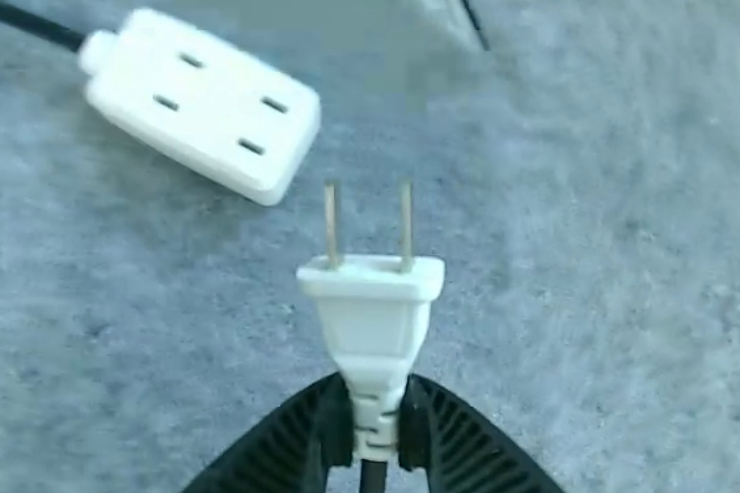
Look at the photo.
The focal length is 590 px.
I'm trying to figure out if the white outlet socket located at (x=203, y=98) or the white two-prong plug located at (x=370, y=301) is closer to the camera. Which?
the white two-prong plug
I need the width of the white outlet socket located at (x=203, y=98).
approx. 3.1 centimeters
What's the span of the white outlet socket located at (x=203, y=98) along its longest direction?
approx. 5.7 centimeters
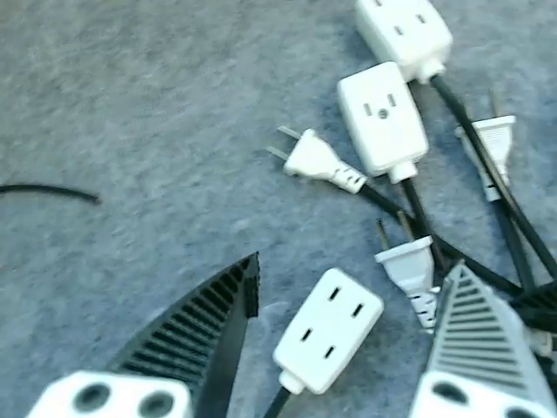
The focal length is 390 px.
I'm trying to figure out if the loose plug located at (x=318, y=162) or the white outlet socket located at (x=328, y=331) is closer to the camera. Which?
the white outlet socket
